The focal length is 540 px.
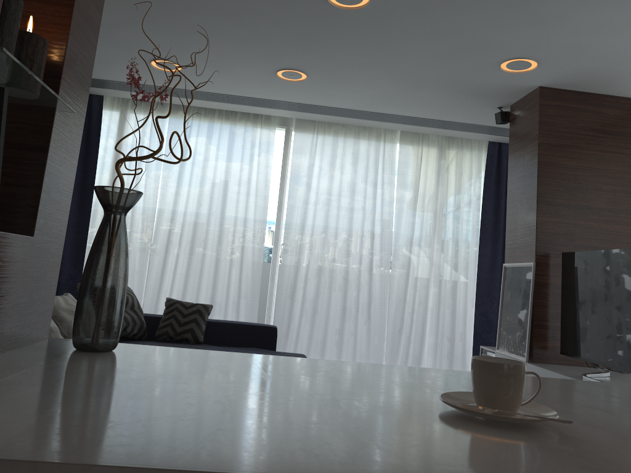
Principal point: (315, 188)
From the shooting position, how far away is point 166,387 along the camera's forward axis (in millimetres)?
854

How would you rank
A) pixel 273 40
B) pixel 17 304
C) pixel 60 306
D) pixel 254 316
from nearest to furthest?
pixel 17 304 → pixel 60 306 → pixel 273 40 → pixel 254 316

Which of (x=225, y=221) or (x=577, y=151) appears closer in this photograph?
(x=577, y=151)

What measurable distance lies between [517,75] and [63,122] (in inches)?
140

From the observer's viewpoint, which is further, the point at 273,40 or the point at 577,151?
the point at 577,151

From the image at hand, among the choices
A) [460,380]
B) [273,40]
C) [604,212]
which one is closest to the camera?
[460,380]

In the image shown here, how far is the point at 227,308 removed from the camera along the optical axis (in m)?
5.34

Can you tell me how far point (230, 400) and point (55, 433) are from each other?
0.27 metres

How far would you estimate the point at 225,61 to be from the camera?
427cm

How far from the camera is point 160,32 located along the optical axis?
3.84 metres

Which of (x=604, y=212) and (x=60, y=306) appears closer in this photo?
(x=60, y=306)

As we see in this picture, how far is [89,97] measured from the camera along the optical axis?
5.50 metres

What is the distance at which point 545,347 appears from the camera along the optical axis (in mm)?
3853

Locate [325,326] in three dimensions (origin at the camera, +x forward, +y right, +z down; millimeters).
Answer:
(5360, 94, 1361)

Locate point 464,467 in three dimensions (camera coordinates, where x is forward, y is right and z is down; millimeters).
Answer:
(597, 163, 307)

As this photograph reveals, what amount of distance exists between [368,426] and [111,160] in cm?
526

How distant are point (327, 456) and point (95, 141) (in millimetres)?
5347

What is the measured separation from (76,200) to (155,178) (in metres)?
0.77

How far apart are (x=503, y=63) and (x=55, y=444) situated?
378cm

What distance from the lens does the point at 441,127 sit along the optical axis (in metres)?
5.43

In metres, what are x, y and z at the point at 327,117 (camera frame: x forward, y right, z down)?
(5.50, 0.12, -0.71)

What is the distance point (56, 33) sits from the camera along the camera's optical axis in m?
1.15

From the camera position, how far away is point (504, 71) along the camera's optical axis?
3.96 metres
